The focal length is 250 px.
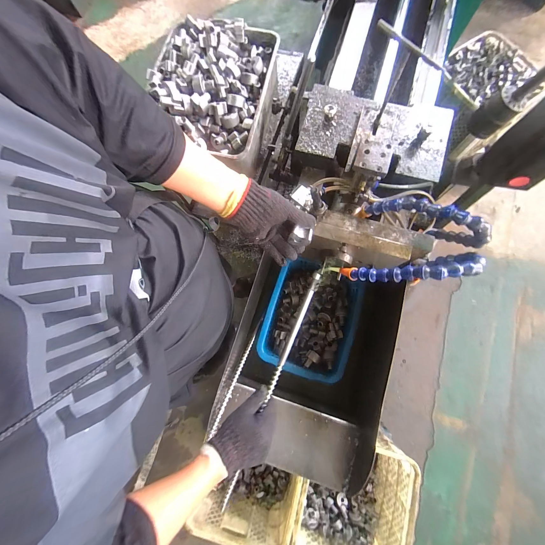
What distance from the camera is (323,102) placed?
1.987 feet

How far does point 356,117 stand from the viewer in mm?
597

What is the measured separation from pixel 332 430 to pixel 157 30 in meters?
2.653

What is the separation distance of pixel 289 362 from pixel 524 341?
1296 mm

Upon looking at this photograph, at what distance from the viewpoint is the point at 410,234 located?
1.658 feet

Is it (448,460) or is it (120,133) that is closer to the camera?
(120,133)

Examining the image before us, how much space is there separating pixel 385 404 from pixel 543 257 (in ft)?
3.583

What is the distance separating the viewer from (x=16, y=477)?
166 millimetres

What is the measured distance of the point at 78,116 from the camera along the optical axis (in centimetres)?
24.7

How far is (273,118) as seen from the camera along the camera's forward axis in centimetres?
75.7

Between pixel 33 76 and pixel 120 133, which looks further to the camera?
pixel 120 133

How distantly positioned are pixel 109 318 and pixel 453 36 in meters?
1.462

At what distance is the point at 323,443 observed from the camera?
1.925 feet

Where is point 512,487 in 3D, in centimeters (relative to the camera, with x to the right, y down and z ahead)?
(107.0, 95.7, 109.9)

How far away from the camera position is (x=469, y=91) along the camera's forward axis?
3.569ft

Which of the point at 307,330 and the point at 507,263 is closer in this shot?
the point at 307,330

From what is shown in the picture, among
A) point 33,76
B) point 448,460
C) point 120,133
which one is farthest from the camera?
point 448,460

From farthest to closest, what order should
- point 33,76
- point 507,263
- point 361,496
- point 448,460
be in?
point 507,263 > point 448,460 > point 361,496 > point 33,76

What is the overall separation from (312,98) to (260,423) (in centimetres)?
73.5

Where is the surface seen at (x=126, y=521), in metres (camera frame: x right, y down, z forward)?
(-0.193, 0.329, 0.326)

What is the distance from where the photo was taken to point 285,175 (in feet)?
2.440

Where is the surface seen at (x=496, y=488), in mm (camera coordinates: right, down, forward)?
(1006, 971, 1109)

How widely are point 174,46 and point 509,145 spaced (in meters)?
0.757
